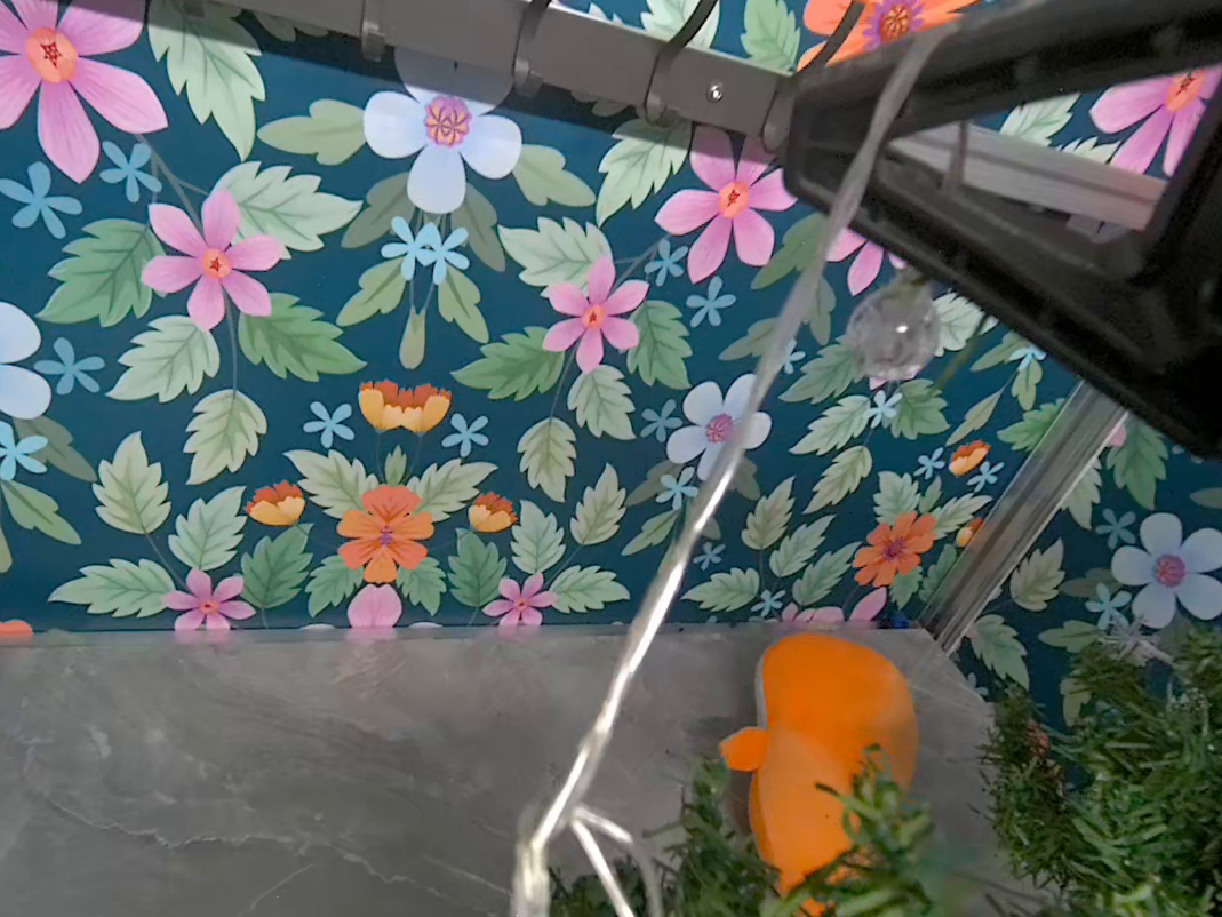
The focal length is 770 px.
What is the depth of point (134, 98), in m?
0.382
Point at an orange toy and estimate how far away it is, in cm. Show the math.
Position in the image: (833, 694)
Edges: (749, 812), (888, 661)
Size in pixels = sqrt((888 - 749)**2 + (812 - 661)**2) = 205 px
Actual size ~ 14.9 cm
Depth = focal length * actual size / size in pixels = 770 * 14.9 / 205 = 56.0 cm
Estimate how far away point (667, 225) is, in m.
0.486
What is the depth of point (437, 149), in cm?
42.8
